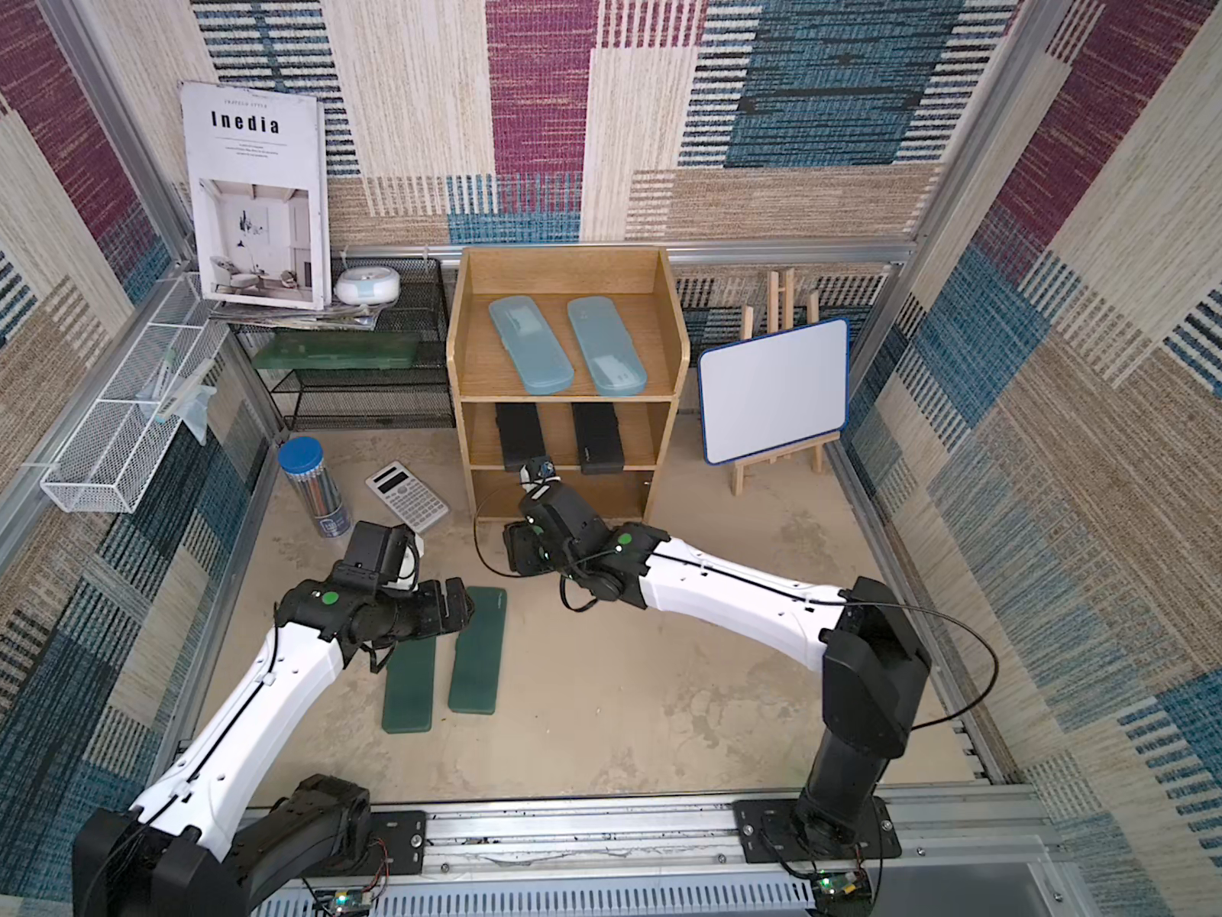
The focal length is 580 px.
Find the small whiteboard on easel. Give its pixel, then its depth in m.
(760, 395), 1.005 m
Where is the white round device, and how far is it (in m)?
(361, 284), 0.885 m
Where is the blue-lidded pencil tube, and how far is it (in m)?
(302, 458), 0.909 m
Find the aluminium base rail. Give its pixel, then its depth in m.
(968, 853), 0.751 m
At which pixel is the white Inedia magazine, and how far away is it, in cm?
(260, 157), 77.2 cm
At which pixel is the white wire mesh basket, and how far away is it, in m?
(109, 461), 0.719 m
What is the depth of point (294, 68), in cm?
76.0
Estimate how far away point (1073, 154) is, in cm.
69.8
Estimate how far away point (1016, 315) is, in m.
0.784
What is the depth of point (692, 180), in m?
0.885
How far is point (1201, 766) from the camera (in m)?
0.584
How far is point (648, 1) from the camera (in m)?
0.712
